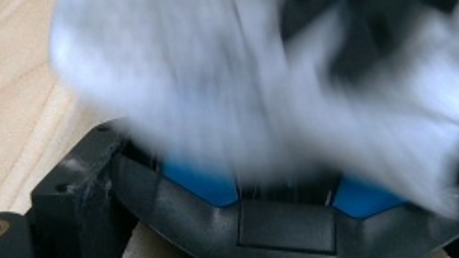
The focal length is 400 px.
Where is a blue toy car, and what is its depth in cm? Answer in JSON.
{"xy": [201, 182], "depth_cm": 7.2}
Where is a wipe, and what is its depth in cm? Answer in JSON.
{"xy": [218, 60], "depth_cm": 7.3}
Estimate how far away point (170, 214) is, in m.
0.07
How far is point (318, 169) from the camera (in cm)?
7.4
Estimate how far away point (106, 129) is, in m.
0.09
